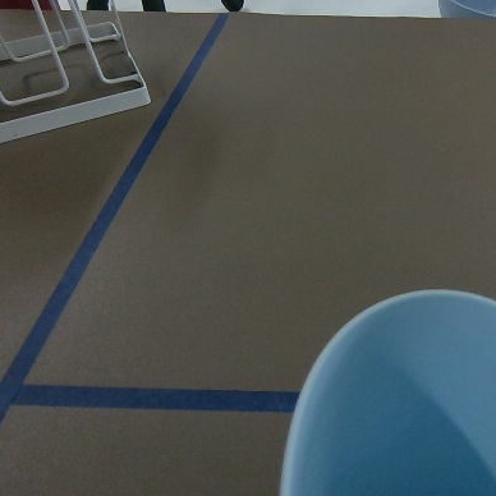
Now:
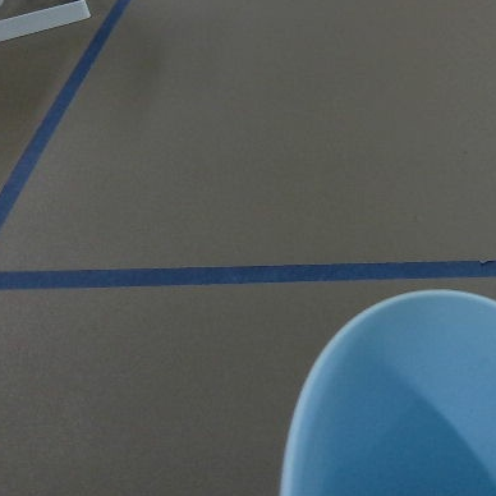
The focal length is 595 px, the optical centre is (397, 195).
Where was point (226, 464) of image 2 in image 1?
out of view
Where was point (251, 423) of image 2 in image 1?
out of view
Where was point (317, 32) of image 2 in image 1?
[371, 125]
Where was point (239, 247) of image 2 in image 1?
[287, 369]
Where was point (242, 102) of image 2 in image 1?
[294, 202]
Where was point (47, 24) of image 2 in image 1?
[109, 110]
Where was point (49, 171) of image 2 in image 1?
[101, 272]
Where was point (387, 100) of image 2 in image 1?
[442, 203]
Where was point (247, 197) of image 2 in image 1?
[296, 310]
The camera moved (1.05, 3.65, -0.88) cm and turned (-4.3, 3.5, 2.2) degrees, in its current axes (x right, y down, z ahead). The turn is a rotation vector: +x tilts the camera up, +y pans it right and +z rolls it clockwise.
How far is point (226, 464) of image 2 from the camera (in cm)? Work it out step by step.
In image 1: out of view, so can't triangulate
Depth: about 21.0 cm
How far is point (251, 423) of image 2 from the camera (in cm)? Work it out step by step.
In image 1: out of view, so can't triangulate
Depth: about 22.1 cm
